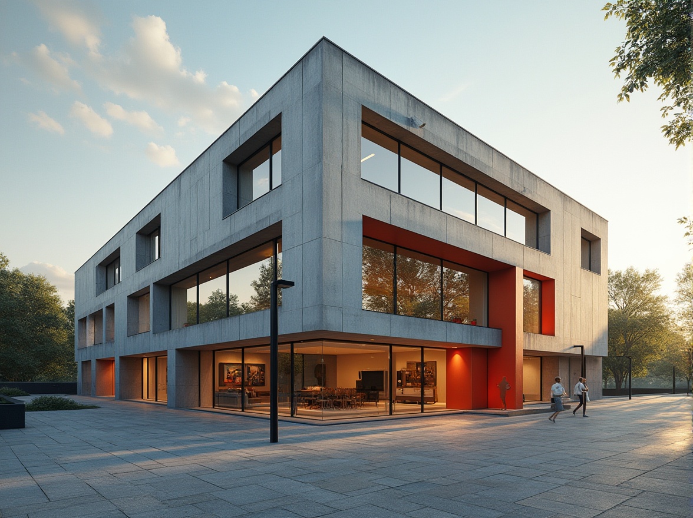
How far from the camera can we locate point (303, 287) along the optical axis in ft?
58.3

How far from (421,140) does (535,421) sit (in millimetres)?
12323

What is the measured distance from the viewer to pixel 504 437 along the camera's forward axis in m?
16.1

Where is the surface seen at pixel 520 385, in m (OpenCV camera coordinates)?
(8.44, 6.18, 25.88)

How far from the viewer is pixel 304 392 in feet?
67.5

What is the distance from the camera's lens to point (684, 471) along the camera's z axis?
10.3 metres

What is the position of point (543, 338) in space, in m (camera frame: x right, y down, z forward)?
(10.82, 4.35, 29.20)

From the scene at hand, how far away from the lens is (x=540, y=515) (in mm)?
7316

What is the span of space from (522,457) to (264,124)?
14.9 meters

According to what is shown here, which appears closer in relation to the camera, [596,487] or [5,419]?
[596,487]

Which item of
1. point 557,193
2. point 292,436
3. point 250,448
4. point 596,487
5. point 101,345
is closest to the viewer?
point 596,487

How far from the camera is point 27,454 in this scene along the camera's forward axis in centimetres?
1257

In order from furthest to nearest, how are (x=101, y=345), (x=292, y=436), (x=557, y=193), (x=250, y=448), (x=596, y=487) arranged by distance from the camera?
(x=101, y=345)
(x=557, y=193)
(x=292, y=436)
(x=250, y=448)
(x=596, y=487)

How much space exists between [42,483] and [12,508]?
1.73 metres

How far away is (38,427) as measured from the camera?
18422mm

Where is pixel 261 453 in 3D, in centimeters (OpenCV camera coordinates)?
(-200, 457, 1248)

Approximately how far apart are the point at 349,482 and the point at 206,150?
776 inches

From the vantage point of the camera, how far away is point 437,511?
7.59 meters

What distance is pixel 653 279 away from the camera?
56.2m

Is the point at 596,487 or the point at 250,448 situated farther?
the point at 250,448

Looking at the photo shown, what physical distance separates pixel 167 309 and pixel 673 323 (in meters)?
48.4

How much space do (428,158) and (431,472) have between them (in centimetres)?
1539

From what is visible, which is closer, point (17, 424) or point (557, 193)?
point (17, 424)
